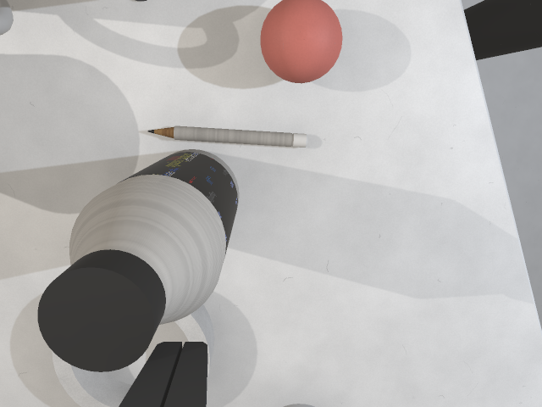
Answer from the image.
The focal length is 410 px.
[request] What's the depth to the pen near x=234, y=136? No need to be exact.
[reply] Estimated at 9 in.
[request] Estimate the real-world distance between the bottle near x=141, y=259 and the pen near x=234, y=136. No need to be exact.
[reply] Estimated: 5 in.
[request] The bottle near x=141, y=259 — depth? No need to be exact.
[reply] It's about 5 in away.
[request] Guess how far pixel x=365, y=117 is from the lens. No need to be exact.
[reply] It's 10 in away.
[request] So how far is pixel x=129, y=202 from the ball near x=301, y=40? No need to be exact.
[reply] Somewhere around 5 in.
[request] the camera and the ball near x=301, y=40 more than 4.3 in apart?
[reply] yep
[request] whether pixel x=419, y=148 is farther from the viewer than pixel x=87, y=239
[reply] yep
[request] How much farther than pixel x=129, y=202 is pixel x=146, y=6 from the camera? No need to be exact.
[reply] Estimated 4 in.
